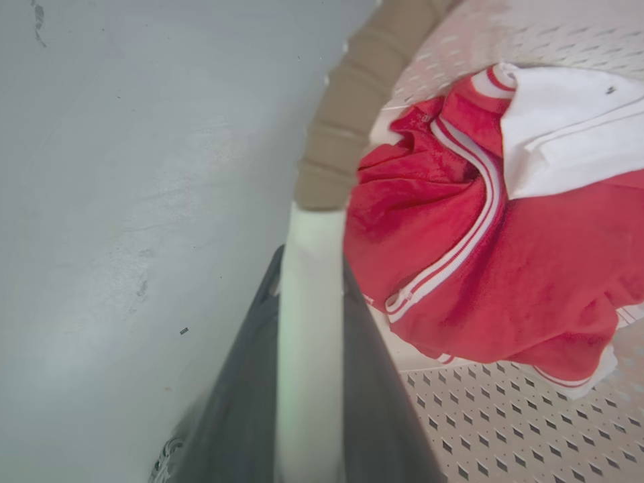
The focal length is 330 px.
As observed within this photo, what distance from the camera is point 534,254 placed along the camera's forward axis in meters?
0.200

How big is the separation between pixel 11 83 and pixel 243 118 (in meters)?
0.212

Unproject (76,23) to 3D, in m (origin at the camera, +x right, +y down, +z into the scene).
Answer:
(-0.220, -0.195, 0.276)

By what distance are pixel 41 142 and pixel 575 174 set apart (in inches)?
16.99

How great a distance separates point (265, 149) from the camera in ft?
1.084

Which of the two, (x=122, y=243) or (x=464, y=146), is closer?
(x=464, y=146)

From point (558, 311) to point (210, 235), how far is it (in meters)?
0.292

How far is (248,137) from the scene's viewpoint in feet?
1.072

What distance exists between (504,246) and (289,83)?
0.243m

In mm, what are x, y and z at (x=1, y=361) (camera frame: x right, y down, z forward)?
(-352, 133, 346)

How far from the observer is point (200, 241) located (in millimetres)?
334

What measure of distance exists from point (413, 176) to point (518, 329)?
0.115 metres

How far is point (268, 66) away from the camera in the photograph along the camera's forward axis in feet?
1.019

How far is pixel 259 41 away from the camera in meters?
0.303

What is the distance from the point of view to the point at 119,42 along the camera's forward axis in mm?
286

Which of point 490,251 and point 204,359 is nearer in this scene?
point 490,251

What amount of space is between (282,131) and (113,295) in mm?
247

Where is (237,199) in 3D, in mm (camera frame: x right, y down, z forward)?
(-85, -43, 330)

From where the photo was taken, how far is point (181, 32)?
0.954 ft

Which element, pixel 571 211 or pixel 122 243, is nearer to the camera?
pixel 571 211

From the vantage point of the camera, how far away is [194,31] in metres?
0.293
